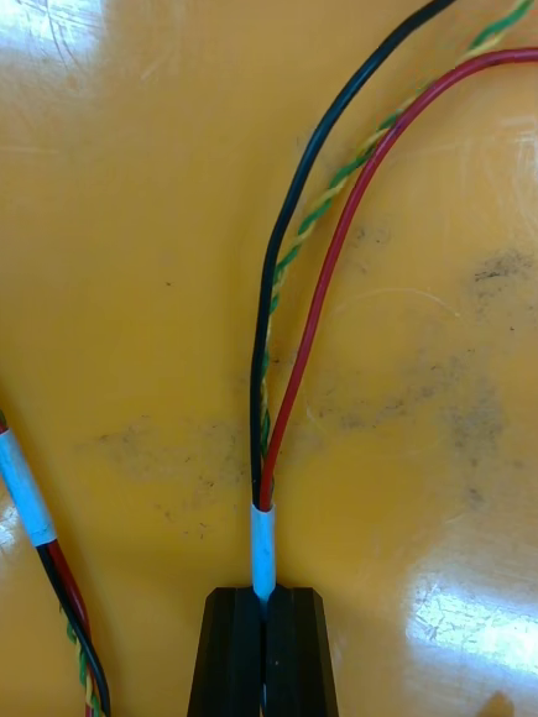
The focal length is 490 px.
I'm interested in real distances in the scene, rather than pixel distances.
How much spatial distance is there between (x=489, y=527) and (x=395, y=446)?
0.026m

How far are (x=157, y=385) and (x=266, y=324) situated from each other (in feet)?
0.075

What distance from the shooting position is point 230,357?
0.285 ft

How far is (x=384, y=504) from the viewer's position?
0.093 meters

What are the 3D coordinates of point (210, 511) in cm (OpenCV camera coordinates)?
(-1.1, 3.0, 9.4)

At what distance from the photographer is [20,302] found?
84mm

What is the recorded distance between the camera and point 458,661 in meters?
0.103

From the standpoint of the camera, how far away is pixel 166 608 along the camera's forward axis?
0.328 ft

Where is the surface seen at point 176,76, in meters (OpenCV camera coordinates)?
(-0.014, -0.044, 0.076)

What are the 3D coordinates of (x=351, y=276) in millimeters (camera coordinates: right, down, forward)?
(14, -14, 83)

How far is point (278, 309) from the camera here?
0.085 meters

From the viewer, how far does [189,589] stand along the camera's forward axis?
0.099 m

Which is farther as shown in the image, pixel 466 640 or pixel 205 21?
pixel 466 640

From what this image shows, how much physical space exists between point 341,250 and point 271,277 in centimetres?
1.3

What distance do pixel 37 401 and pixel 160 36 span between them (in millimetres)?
64

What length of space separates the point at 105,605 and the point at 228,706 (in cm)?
3.8

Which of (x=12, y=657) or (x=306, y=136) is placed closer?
(x=306, y=136)

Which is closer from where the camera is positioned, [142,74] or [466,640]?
[142,74]

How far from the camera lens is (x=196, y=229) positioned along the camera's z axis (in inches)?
3.21

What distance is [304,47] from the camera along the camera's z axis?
2.95 inches
